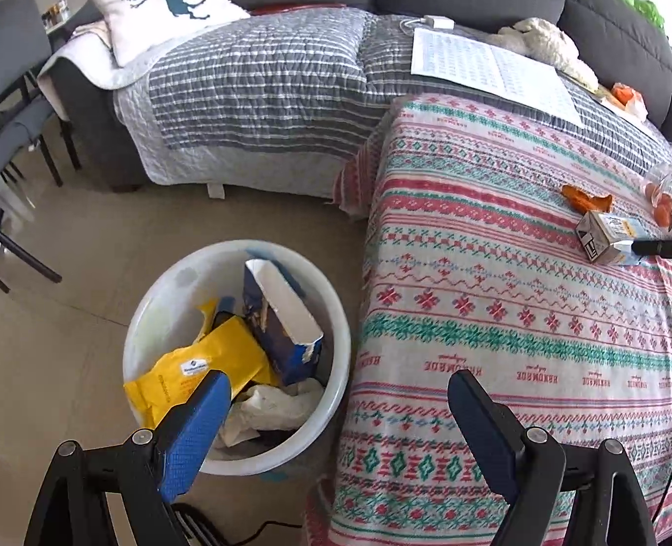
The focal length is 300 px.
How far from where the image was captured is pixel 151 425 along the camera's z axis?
0.535ft

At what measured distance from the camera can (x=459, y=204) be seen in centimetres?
26.3

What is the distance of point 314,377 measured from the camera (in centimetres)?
23.3

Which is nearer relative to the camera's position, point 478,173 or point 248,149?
point 478,173

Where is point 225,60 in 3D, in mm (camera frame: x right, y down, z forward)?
(-192, -374, 405)

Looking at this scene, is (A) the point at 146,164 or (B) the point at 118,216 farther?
(B) the point at 118,216

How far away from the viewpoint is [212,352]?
23.1 cm

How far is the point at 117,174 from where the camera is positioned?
2.170 feet

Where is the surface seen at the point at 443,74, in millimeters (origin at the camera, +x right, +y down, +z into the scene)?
(156, -297, 358)

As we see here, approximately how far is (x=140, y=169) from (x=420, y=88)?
2.240 ft

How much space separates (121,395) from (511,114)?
33.28 inches

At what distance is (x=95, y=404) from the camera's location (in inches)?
17.04

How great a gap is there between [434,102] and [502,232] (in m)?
0.230

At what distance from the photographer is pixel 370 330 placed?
213 mm

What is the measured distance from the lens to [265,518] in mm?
357

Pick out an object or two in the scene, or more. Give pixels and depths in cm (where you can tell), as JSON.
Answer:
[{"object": "carton", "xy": [606, 240]}, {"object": "peel", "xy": [587, 201], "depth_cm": 26.1}, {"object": "white trash bin", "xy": [164, 294], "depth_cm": 23.9}, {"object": "blue box", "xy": [282, 324], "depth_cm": 20.3}, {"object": "yellow bag", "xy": [193, 378]}, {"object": "striped blanket", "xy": [262, 93], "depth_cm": 43.8}]

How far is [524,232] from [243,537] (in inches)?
22.98

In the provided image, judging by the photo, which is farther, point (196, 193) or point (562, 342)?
point (196, 193)
